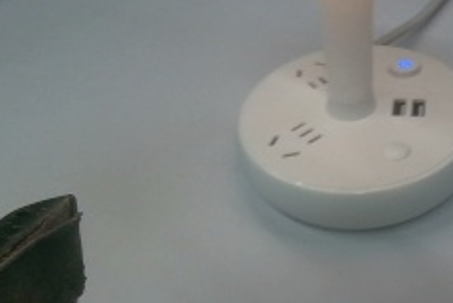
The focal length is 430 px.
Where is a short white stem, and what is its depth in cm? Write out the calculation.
Pixel: (345, 30)
Edge pixels: (323, 35), (370, 35)
Apparent size = 370 - 323 = 47 px
True size ≈ 2.0 cm
Distance from the camera = focal length × true size / apparent size = 430 × 2.0 / 47 = 18.3 cm
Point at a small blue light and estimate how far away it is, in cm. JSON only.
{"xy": [402, 66], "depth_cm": 22.3}
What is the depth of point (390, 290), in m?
0.18
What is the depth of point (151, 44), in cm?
36.5
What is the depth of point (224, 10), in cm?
38.0
